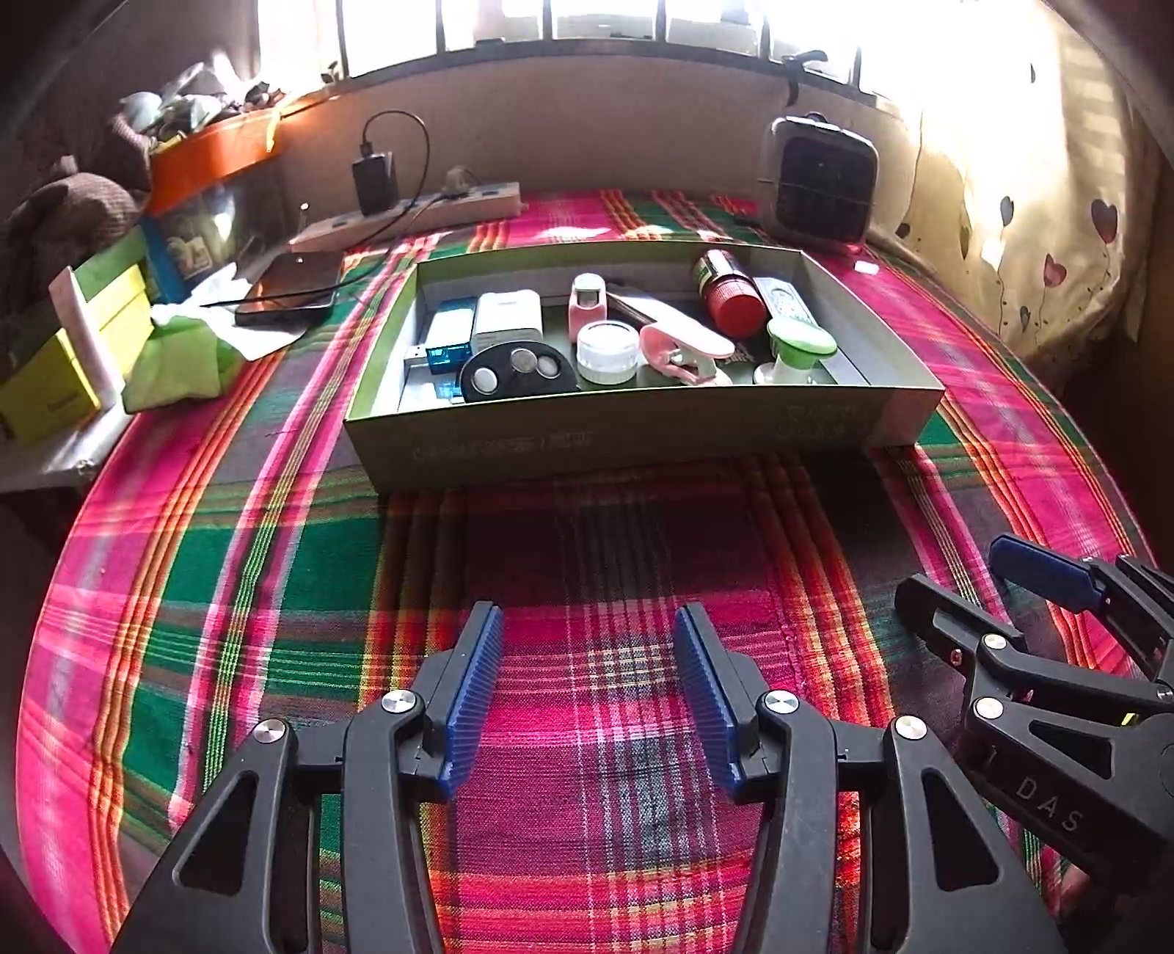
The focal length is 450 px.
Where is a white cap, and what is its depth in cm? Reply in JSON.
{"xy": [609, 346], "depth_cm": 18.3}
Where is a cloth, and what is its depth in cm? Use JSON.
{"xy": [238, 577], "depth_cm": 13.3}
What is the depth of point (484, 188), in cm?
39.3
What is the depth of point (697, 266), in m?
0.23
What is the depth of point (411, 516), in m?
0.15
